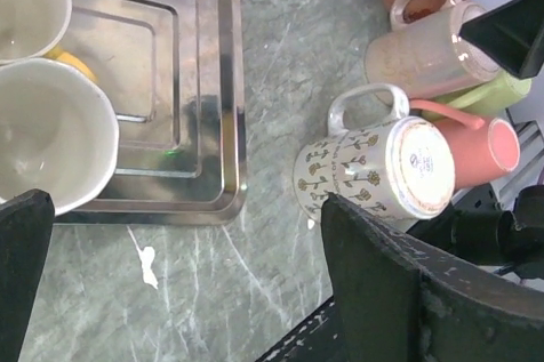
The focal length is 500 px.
<question>If this photo were placed immediately to the right of another photo, would the steel tray located at column 153, row 37 be closer to the join than to this photo's outer edge?</question>
<answer>yes</answer>
<question>To set a sponge in the same half of the image as the part of the steel tray located at column 153, row 37, should the robot put it in the right or left half?</question>
<answer>left</answer>
